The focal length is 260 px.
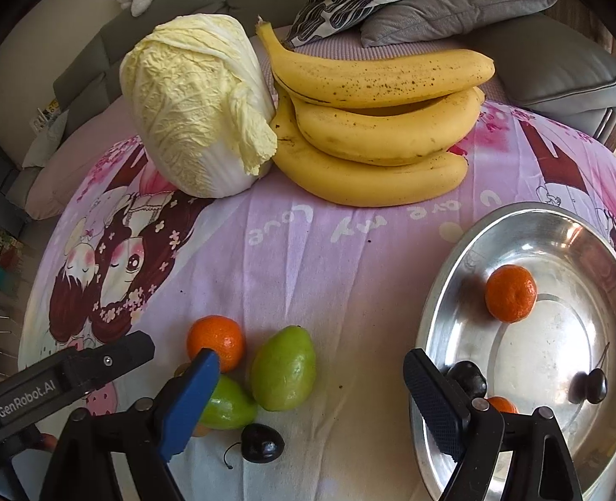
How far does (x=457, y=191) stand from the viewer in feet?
0.615

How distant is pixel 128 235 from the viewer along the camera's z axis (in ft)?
0.823

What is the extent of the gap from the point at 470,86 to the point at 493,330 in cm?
18.1

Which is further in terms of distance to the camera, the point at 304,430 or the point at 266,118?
the point at 266,118

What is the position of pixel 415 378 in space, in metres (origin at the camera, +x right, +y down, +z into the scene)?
(0.045, 0.052, 0.090)

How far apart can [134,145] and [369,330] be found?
1.615 ft

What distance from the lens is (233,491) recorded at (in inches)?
4.45

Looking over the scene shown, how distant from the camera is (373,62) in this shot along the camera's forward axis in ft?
0.445

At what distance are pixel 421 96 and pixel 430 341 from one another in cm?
16.0

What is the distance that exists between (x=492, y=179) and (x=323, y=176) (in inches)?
6.13

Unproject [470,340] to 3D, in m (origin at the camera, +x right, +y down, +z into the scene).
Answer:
(0.103, 0.054, 0.133)

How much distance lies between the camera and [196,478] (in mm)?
120

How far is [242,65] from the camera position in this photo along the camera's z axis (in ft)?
0.418

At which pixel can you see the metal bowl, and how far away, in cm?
(439, 319), 12.4 cm

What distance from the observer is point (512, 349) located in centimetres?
12.2

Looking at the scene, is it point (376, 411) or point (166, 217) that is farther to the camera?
point (166, 217)

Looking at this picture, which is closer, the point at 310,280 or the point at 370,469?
the point at 370,469

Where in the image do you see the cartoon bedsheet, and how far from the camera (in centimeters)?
(347, 277), 17.2 centimeters

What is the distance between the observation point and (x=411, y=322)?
148 mm
